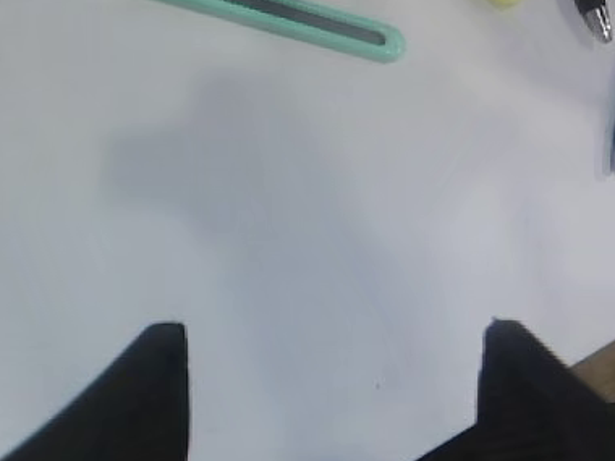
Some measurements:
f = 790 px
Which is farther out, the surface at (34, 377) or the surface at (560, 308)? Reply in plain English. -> Between the surface at (34, 377) and the surface at (560, 308), the greater distance from the camera belongs to the surface at (560, 308).
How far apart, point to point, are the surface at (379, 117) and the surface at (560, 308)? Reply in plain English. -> The straight-line distance between the surface at (379, 117) and the surface at (560, 308) is 11.0 centimetres.
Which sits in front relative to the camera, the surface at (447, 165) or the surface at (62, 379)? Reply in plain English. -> Of the surface at (447, 165) and the surface at (62, 379), nearest the camera position is the surface at (62, 379).
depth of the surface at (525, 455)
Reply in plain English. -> Relative to the camera, the surface at (525, 455) sits at a depth of 9.9 centimetres.
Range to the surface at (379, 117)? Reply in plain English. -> The surface at (379, 117) has a depth from the camera of 32.9 centimetres.
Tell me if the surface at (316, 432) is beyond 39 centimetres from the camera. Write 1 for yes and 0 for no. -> 0
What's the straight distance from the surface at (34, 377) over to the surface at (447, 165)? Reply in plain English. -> The 3D distance between the surface at (34, 377) and the surface at (447, 165) comes to 17.8 centimetres.
